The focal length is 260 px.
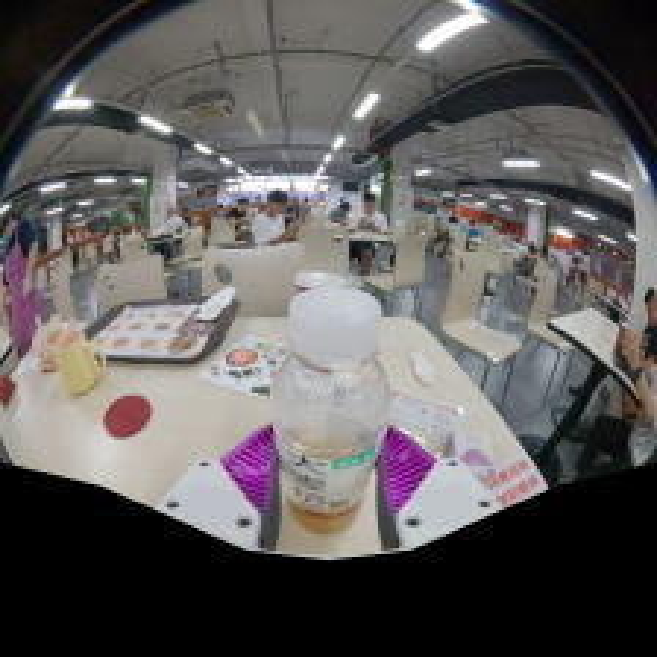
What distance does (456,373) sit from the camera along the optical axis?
1.346 ft

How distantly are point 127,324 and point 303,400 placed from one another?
2.108 ft

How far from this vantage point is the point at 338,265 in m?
1.752

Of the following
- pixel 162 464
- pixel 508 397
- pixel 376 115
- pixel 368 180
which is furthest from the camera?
pixel 368 180

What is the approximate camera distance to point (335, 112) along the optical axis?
4171 millimetres

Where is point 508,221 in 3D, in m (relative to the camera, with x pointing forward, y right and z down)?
(6.465, 6.081, -3.585)

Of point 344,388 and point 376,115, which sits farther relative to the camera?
point 376,115

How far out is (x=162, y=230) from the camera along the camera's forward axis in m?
2.468

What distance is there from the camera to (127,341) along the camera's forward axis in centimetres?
42.6

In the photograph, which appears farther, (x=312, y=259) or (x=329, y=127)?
(x=329, y=127)

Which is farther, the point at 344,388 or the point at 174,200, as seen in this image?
the point at 174,200

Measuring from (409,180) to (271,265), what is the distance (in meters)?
7.152

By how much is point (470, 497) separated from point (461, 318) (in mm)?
1503

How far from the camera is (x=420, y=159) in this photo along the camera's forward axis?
6.098 meters

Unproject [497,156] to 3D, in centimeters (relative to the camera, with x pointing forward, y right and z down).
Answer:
(423.8, 428.5, -434.5)

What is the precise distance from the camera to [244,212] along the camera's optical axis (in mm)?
4276

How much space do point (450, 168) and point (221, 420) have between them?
8.643 meters

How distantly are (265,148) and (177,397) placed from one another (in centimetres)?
811.0

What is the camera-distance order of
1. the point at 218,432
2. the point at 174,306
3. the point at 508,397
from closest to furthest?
the point at 218,432
the point at 174,306
the point at 508,397

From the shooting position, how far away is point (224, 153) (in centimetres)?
578.9

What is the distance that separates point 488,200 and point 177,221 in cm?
898.1

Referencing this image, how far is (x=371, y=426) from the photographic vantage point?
0.318 ft

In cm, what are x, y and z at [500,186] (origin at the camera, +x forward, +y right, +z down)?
(555.1, 523.6, -432.2)
